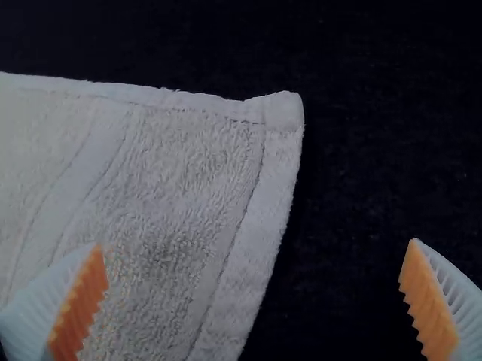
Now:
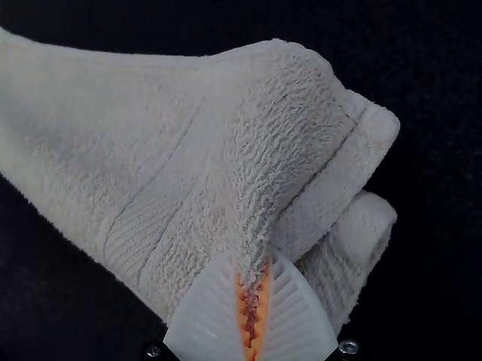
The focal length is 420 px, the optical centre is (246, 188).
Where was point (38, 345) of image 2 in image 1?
out of view
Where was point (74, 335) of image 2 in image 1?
out of view
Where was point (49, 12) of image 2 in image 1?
out of view
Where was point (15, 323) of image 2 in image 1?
out of view
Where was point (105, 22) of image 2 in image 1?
out of view
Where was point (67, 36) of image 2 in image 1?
out of view
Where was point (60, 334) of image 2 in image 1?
out of view
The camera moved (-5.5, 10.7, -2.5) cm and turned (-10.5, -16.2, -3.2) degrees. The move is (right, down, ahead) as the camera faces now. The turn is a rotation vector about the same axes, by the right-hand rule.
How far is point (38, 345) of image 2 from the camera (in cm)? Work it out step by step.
Same point in image 1: out of view, so can't triangulate
Depth by eye ≈ 21.9 cm
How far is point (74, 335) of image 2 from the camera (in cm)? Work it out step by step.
Same point in image 1: out of view, so can't triangulate
Depth by eye ≈ 20.4 cm
